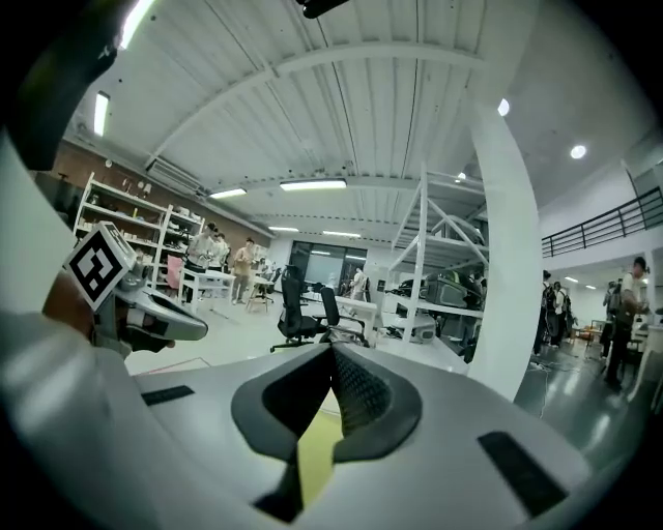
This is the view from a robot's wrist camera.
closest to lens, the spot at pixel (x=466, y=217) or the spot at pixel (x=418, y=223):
The spot at pixel (x=466, y=217).
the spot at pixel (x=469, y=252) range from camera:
0.91 metres.
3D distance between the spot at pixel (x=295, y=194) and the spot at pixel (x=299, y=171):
0.92 metres.
